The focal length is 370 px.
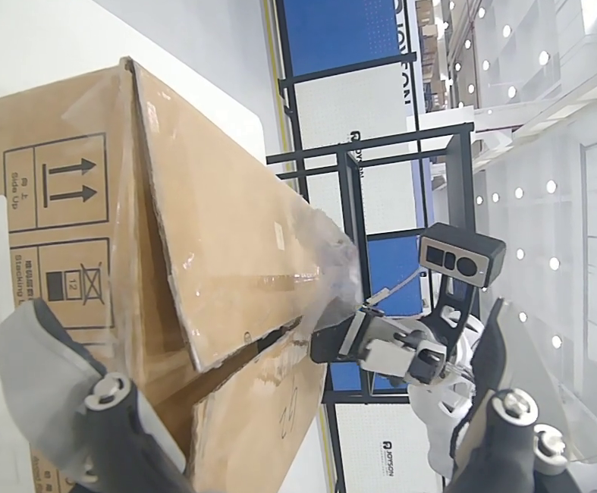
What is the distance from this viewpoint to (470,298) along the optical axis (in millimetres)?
324

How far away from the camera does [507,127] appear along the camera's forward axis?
15.116 feet

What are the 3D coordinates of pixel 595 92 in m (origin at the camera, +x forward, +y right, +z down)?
(3.781, 3.200, -1.675)

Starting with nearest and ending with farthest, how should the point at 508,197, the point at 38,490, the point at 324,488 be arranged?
the point at 38,490, the point at 324,488, the point at 508,197

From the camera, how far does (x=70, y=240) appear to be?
0.441ft

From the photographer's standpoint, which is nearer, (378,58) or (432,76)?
(378,58)

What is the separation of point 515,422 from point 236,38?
2770 mm

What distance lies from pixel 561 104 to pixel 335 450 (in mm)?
4461

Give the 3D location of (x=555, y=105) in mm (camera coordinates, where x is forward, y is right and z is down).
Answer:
(4026, 2902, -1611)

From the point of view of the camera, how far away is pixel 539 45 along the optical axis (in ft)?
14.059

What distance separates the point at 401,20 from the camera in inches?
117.86

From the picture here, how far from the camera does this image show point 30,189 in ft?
0.462

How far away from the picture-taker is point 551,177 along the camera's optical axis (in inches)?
189.03

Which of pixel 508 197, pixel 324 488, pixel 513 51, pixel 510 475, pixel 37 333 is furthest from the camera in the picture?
pixel 508 197

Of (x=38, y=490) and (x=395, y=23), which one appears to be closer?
(x=38, y=490)

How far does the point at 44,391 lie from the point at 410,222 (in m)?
3.205

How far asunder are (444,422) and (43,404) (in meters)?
0.466

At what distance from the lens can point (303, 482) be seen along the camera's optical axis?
258.4 cm

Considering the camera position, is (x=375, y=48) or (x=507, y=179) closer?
(x=375, y=48)

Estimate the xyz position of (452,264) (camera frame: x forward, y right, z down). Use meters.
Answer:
(0.303, 0.131, 0.015)

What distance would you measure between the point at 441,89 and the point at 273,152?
3.526 meters

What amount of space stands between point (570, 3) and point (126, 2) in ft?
14.898

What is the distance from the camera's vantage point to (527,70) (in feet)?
14.905
